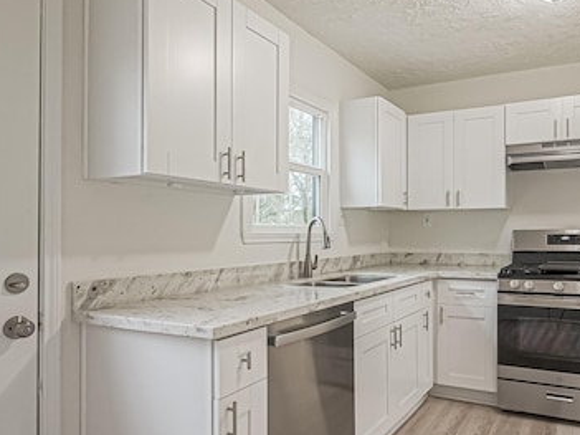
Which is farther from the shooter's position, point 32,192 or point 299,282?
point 299,282

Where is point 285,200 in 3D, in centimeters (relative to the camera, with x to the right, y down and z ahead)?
(-1, -10, 306)

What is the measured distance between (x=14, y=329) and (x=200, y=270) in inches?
31.6

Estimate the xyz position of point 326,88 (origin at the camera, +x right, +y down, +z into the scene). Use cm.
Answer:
(28, -92, 339)

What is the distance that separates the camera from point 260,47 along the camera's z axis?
2258mm

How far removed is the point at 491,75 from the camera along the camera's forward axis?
374cm

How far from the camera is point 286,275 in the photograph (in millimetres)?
2958

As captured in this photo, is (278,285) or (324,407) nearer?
(324,407)

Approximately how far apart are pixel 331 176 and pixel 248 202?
3.11 ft

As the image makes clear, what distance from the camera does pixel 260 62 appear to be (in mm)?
2259

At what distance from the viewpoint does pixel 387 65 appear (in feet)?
12.1

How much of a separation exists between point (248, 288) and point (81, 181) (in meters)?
0.96

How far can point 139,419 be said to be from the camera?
1.70 meters

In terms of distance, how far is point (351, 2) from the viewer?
2.70 metres

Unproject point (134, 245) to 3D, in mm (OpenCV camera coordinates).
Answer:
(-612, 116, 2080)

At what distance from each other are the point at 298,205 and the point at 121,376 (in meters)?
1.70

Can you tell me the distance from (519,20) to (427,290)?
187 centimetres

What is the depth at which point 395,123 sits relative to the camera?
3.66m

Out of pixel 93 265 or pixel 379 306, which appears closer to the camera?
pixel 93 265

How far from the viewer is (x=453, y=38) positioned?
3.10m

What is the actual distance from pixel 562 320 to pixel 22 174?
9.46 feet

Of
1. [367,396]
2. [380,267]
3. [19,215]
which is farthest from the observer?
[380,267]

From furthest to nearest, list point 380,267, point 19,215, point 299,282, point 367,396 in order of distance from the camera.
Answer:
point 380,267 > point 299,282 > point 367,396 > point 19,215
